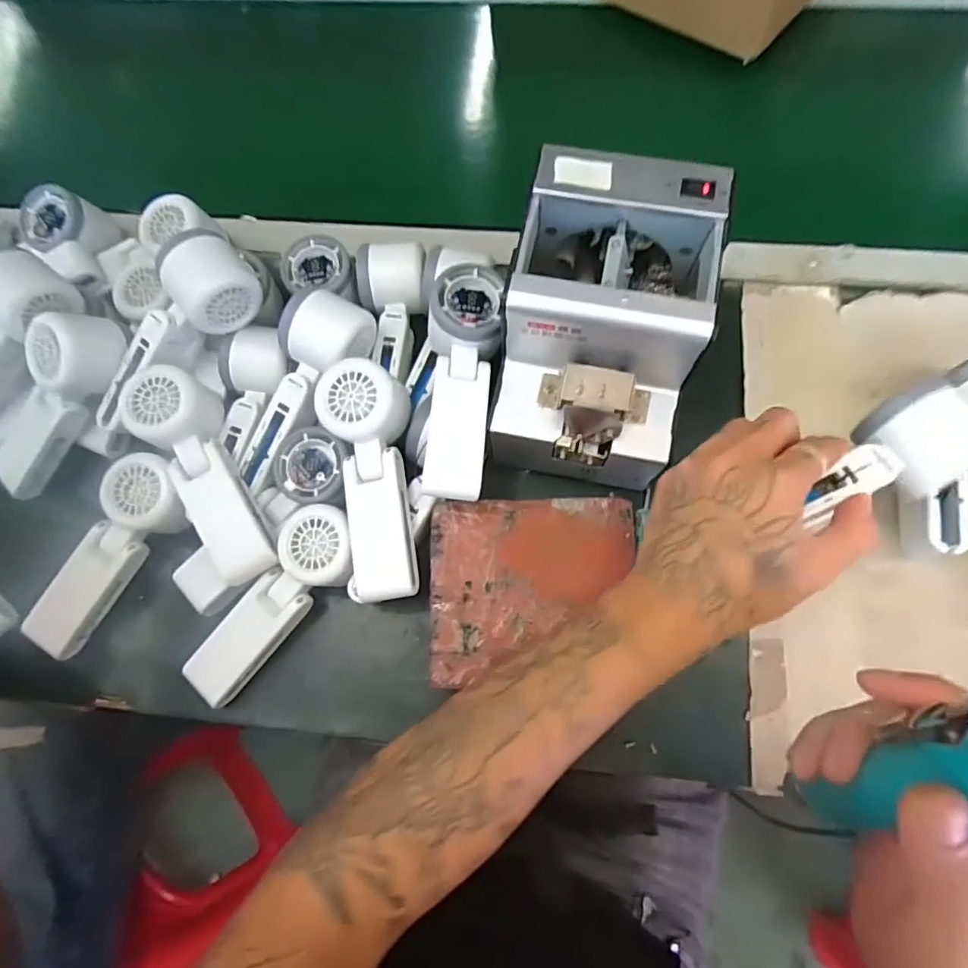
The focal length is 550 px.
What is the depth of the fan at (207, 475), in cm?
40.2
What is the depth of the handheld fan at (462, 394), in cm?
39.8
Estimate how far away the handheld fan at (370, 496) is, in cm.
38.6
